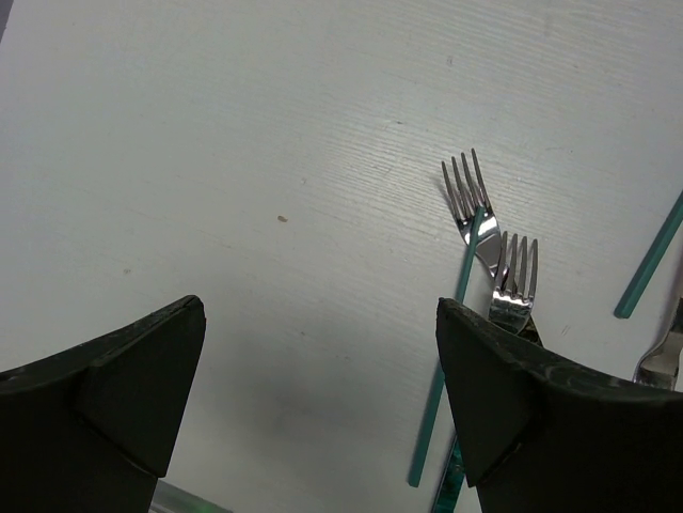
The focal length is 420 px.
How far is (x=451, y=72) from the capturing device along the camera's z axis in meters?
0.274

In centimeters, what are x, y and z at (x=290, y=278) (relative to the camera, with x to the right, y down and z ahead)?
(-2.9, 1.2, 28.8)

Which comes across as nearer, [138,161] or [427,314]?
[427,314]

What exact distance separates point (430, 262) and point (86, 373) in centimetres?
22.7

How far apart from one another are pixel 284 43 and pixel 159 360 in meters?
0.249

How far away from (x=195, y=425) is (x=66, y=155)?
0.221m

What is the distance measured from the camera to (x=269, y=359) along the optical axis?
29.1cm

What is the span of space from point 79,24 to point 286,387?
0.305 m

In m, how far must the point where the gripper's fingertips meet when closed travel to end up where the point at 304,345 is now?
0.145

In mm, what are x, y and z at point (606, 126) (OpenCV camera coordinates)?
(174, -85, 263)

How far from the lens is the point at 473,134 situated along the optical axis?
0.273 metres

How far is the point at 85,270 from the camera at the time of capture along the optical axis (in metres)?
0.308

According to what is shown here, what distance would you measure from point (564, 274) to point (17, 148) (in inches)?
15.80

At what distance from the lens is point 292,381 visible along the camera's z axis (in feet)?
0.949

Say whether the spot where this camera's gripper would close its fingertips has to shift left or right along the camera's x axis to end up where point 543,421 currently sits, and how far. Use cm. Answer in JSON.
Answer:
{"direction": "right", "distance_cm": 4.2}

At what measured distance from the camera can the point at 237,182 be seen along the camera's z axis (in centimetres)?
29.2

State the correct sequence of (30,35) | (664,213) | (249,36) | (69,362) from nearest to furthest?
1. (69,362)
2. (664,213)
3. (249,36)
4. (30,35)

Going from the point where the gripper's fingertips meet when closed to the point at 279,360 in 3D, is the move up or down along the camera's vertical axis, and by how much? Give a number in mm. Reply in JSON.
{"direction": "down", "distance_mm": 52}

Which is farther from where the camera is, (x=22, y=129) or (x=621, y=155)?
(x=22, y=129)

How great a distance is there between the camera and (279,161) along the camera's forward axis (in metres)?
0.289

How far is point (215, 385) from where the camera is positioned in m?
0.296

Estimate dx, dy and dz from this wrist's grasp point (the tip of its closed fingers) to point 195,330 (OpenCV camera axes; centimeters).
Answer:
(-4.1, 0.7, -0.8)

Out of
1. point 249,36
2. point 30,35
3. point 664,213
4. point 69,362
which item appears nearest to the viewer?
point 69,362

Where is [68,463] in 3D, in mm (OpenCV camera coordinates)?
(-48, 37, 75)

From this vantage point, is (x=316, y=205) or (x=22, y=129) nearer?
(x=316, y=205)

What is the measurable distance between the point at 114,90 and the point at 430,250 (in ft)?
0.835

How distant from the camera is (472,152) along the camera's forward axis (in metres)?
0.262
